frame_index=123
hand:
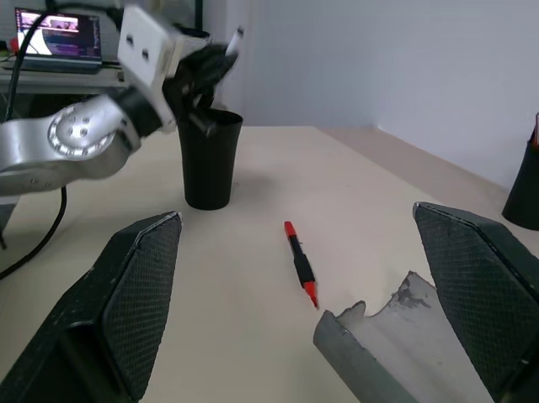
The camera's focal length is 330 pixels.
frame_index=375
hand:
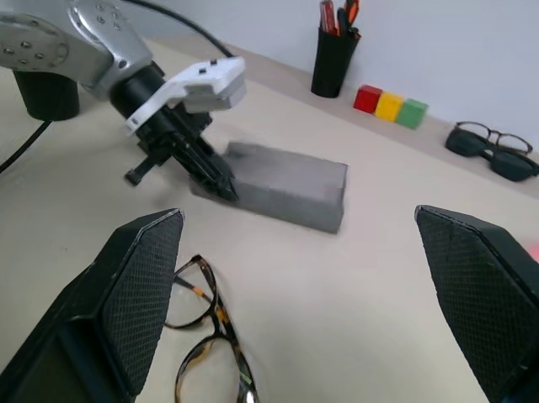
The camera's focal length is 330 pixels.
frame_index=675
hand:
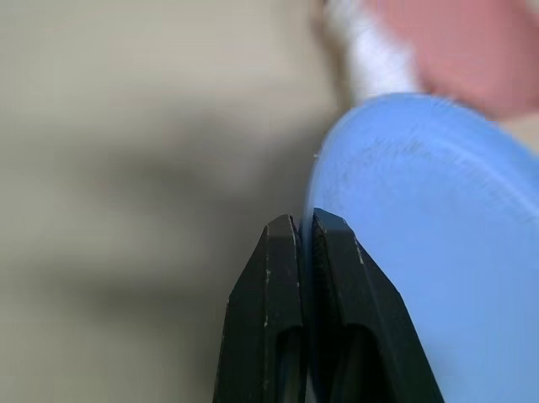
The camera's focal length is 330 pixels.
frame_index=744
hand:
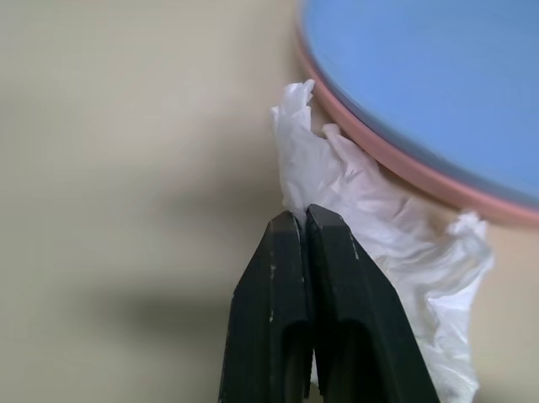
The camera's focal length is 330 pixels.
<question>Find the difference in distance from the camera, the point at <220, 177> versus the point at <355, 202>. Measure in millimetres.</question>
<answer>~23 millimetres</answer>
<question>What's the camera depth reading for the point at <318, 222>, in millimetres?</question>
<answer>~77 millimetres</answer>
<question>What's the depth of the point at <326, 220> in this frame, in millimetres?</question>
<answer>~78 millimetres</answer>
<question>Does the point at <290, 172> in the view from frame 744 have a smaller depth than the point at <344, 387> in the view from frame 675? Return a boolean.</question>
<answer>false</answer>
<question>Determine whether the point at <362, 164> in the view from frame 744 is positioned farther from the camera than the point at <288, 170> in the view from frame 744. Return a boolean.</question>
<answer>true</answer>
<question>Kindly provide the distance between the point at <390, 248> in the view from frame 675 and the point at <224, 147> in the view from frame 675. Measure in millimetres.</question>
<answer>~87 millimetres</answer>
